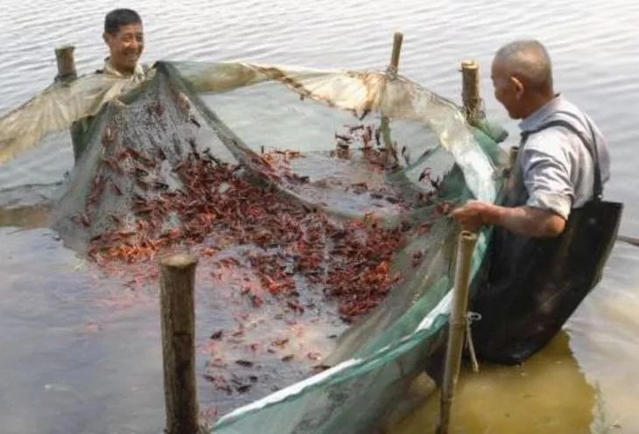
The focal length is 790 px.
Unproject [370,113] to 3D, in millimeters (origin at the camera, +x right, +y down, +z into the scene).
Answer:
(479, -971, 7348)

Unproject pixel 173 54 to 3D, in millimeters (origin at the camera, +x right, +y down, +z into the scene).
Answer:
(-2489, -2773, 13406)

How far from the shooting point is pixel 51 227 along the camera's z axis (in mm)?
7312

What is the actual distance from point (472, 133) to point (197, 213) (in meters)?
2.59

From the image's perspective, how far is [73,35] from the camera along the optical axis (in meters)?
14.7

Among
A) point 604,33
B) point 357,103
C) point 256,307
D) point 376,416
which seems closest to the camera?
point 376,416

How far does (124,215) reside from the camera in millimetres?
6699

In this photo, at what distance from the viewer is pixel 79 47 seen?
1389 centimetres

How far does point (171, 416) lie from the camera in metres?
3.26

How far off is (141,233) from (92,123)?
3.74ft

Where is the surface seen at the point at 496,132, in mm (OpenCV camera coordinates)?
(1441, -687, 6383)

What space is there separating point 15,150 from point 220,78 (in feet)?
6.16

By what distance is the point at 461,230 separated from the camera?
4.43m

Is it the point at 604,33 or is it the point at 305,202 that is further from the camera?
the point at 604,33

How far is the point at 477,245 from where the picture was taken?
169 inches

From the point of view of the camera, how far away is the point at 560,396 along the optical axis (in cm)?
479

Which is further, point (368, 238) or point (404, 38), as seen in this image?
point (404, 38)

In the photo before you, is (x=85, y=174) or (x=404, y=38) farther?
(x=404, y=38)

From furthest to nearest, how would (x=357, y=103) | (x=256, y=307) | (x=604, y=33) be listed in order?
1. (x=604, y=33)
2. (x=357, y=103)
3. (x=256, y=307)

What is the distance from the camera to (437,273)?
15.4ft

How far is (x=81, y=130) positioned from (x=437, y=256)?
3950mm

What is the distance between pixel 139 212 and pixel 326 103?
1.91 meters

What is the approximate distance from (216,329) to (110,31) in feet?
9.55
